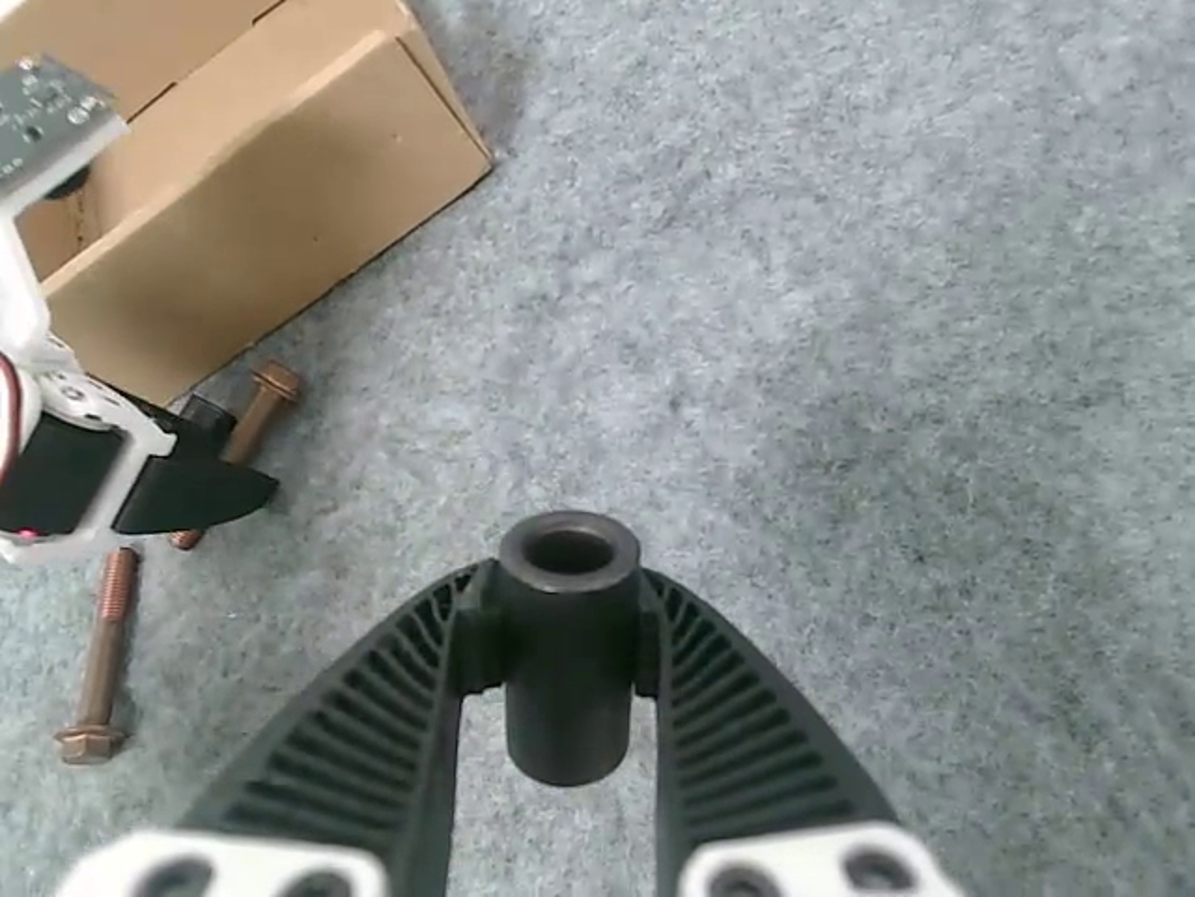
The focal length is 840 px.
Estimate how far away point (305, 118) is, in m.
0.265
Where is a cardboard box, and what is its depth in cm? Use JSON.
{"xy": [301, 135], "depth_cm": 27.0}
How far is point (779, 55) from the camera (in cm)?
29.1
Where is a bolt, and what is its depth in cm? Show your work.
Location: (88, 742)
Edge pixels: (81, 763), (139, 564)
Apparent span = √((139 − 81)² + (763 − 564)²) = 207 px
Physical span ≈ 7.1 cm
Depth = focal length × physical span / apparent span = 840 × 7.1 / 207 = 28.8 cm
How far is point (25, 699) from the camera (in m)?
0.307
